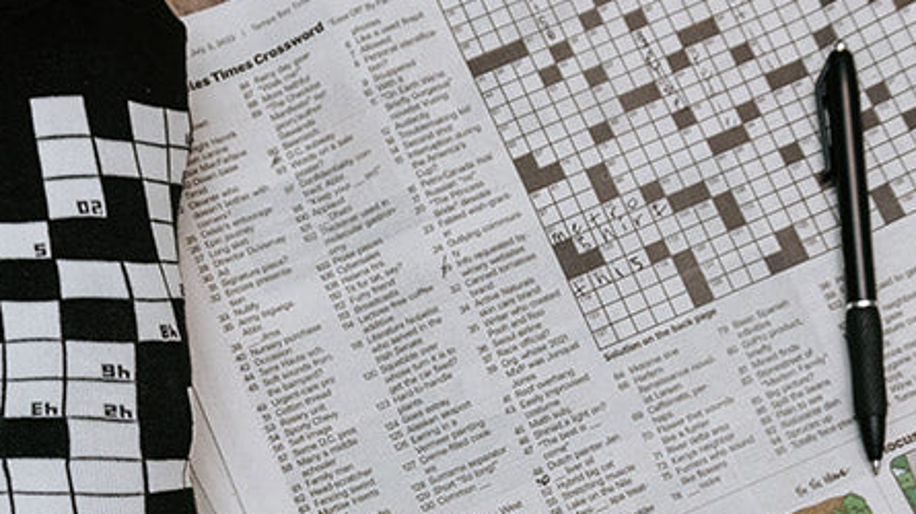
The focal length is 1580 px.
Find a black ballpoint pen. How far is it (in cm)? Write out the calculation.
Pixel: (853, 247)
Endpoints: (838, 46), (873, 469)
Apparent size = sqrt((873 - 838)**2 + (469 - 46)**2) = 424 px
True size ~ 13.7 cm
Depth = focal length * true size / apparent size = 1580 * 13.7 / 424 = 51.1 cm
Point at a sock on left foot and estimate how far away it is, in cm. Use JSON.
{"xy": [71, 482], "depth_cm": 52.4}
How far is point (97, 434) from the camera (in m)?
0.522
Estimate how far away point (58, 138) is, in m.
0.529
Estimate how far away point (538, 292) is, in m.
0.518
